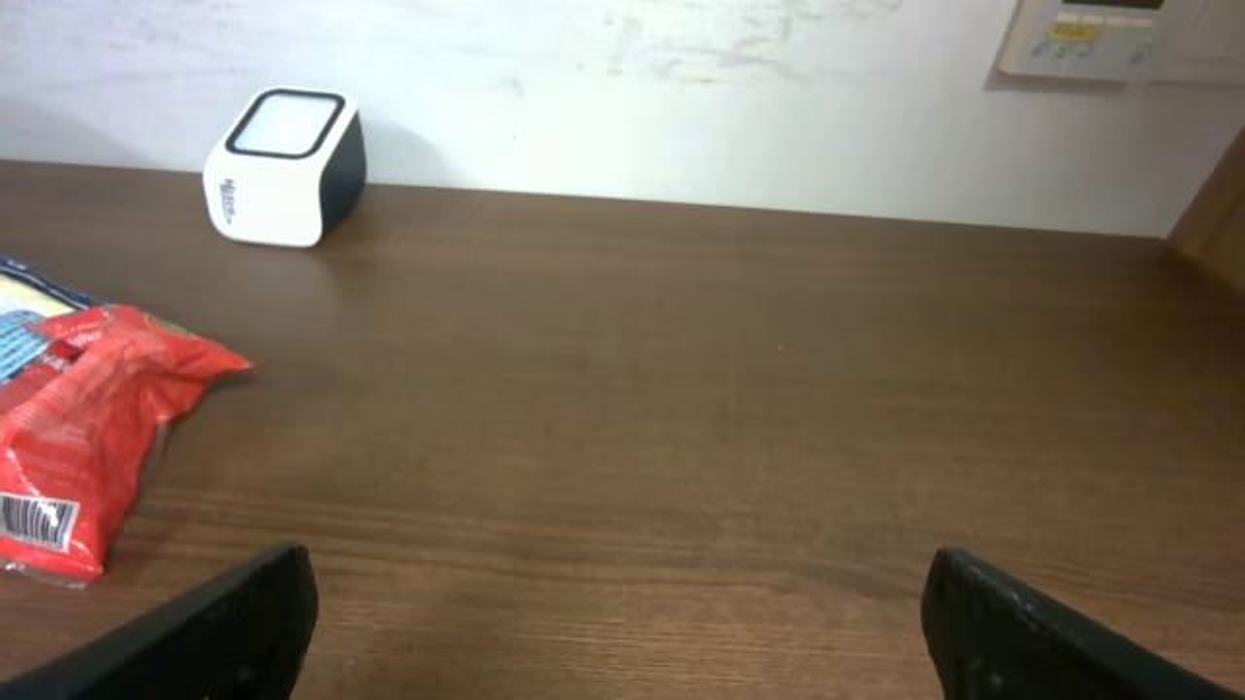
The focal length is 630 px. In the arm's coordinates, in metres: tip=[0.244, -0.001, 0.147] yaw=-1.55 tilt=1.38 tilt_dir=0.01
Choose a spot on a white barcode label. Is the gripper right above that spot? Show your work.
White barcode label: pixel (35, 518)
Going straight down, the gripper lands: below the image
Error right in the image ≈ -0.225 m
Error up in the image ≈ 0.105 m
Image right, in the arm's axes = (cos(yaw), sin(yaw)) = (cos(-1.55), sin(-1.55)) = (0.021, -1.000)
Image up, in the arm's axes = (-sin(yaw), cos(yaw)) = (1.000, 0.021)
Move = error right × image right + error up × image up = -0.225 × (0.021, -1.000) + 0.105 × (1.000, 0.021) = (0.100, 0.227) m
New position = tip + move = (0.244, -0.001) + (0.100, 0.227) = (0.344, 0.226) m
Length of the move = √(0.100² + 0.227²) = 0.248 m
Lined up (within 0.02 m)? 0.248 ≥ 0.02, so no
